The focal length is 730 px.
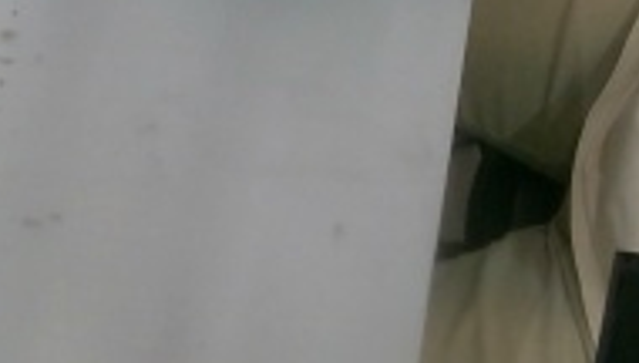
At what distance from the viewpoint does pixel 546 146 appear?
49.3 centimetres

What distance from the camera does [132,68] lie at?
11.46 inches

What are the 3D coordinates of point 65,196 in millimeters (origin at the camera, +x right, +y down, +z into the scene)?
(-102, 6, 281)

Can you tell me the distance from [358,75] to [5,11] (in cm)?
14.6

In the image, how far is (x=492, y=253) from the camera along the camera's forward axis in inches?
18.26

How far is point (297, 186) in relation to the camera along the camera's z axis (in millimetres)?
298

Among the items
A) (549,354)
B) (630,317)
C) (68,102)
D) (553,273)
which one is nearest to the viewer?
(630,317)

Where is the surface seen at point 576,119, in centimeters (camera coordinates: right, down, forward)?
(15.2, -3.6, 47.0)

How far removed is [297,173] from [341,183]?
1.8 cm

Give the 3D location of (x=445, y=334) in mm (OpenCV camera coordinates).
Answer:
(67, 84, 409)

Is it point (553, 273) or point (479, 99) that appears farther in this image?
point (479, 99)

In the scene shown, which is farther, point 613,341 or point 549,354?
point 549,354

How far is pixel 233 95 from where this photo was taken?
29.7 centimetres

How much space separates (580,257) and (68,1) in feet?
0.988

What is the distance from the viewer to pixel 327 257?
0.974ft

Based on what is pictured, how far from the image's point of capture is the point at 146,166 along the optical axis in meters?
0.288

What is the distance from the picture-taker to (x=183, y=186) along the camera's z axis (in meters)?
0.290

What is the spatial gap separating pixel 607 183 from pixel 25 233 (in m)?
0.304

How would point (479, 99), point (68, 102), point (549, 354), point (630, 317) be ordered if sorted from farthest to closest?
point (479, 99)
point (549, 354)
point (68, 102)
point (630, 317)

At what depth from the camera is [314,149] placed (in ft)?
0.986

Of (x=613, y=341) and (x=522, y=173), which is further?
(x=522, y=173)

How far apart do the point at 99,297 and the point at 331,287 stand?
0.093m

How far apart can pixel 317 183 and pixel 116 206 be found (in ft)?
0.269
